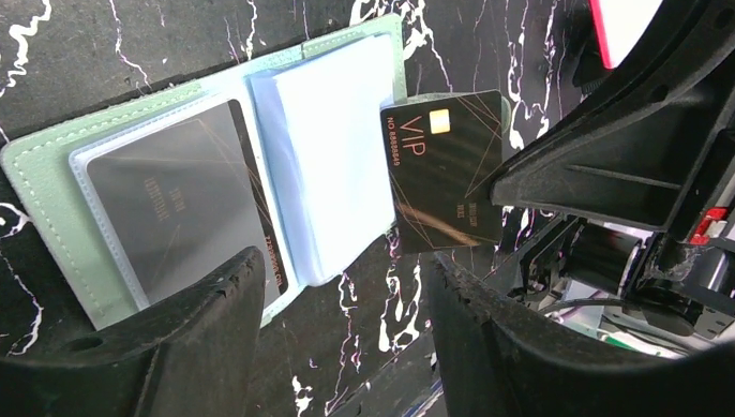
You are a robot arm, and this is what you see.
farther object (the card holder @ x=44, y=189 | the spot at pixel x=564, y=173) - The spot at pixel x=564, y=173.
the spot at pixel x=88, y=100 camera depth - 0.126 meters.
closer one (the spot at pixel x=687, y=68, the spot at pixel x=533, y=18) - The spot at pixel x=687, y=68.
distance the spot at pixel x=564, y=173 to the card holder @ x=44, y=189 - 0.203 meters.
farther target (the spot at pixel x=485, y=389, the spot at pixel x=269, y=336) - The spot at pixel x=269, y=336.
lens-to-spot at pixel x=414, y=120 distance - 0.209 meters.
